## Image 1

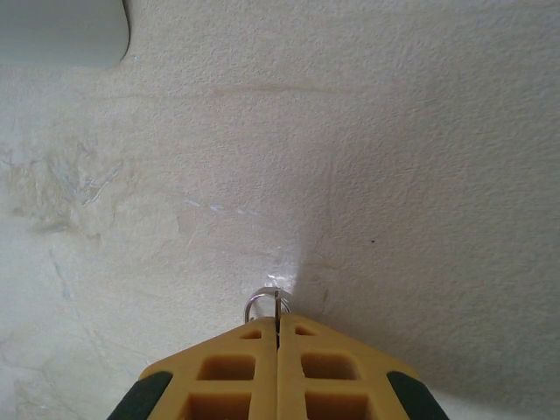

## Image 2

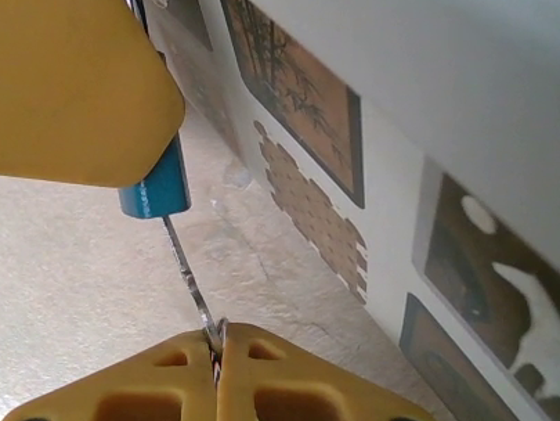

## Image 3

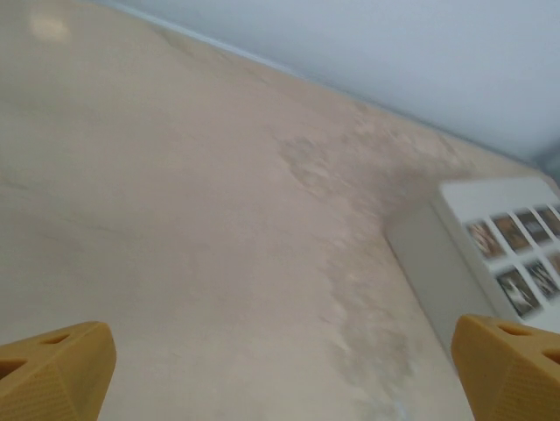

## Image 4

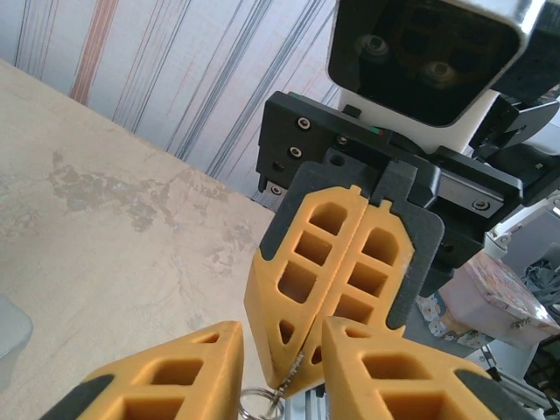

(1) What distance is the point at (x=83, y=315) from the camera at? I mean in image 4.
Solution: About 34.8 cm.
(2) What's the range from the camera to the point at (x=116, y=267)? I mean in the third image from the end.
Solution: About 16.0 cm.
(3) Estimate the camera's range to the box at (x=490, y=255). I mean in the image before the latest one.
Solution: About 29.4 cm.
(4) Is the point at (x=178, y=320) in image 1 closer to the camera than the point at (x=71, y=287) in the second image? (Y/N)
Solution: Y.
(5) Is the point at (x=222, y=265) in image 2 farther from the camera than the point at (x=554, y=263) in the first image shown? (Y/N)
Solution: Y.
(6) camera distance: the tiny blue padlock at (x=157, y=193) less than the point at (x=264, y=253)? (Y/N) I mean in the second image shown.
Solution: Y.
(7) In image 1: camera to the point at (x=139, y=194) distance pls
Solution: About 11.3 cm.
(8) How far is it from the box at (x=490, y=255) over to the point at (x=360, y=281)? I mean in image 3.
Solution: About 11.5 cm.
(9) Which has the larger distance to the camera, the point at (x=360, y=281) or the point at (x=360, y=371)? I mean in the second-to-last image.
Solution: The point at (x=360, y=281).
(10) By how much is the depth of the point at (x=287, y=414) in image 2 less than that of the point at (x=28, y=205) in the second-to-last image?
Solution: 15.3 cm.
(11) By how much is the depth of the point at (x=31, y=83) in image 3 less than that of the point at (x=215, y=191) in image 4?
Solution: 36.3 cm.
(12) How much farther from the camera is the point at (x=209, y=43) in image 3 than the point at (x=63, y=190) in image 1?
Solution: 29.2 cm.
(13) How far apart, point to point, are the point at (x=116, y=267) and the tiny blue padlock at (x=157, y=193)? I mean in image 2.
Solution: About 8.5 cm.
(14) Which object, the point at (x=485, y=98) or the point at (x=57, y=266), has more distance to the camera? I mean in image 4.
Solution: The point at (x=57, y=266).
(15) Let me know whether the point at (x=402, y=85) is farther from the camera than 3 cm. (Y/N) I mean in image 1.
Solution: Y.
